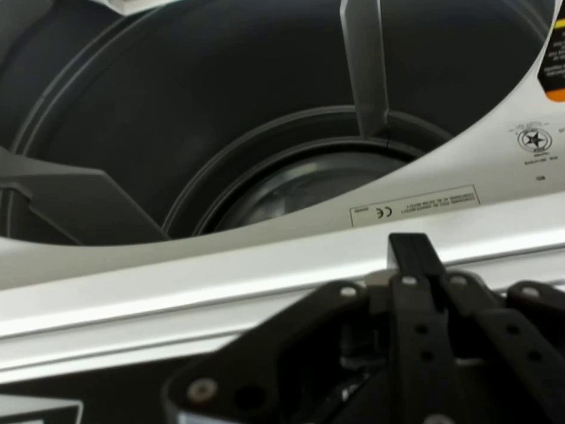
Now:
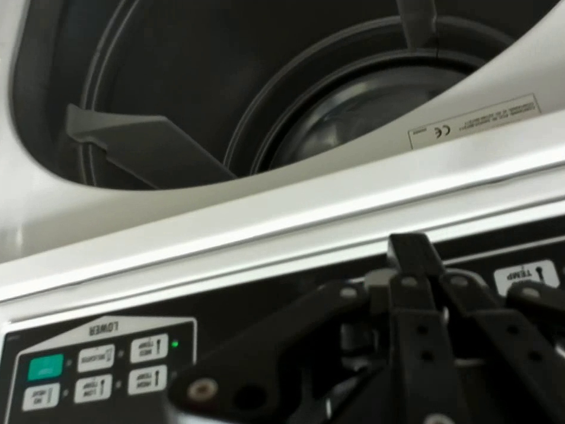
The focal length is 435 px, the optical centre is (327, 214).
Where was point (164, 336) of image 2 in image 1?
[38, 422]
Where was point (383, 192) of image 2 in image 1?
[319, 269]
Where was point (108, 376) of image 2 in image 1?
out of view
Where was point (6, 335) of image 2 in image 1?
out of view
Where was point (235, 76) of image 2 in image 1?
[187, 141]
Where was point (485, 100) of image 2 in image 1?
[428, 186]
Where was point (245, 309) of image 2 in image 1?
[146, 393]
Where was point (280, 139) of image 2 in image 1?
[226, 207]
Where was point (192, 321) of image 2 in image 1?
[78, 405]
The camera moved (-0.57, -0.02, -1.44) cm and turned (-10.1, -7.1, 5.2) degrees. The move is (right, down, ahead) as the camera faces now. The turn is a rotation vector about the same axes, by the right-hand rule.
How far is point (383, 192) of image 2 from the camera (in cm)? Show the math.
Match in image 1: (319, 269)
Lens distortion: small
Without the rotation = (319, 269) rotated by (10.1, 7.1, -5.2) degrees = (375, 190)
Shift in x = 375 - 383 = -8 px, too small to triangulate
Depth by eye: about 21.4 cm
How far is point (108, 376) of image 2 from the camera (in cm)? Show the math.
Match in image 1: out of view, so can't triangulate
Depth by eye: about 23.0 cm
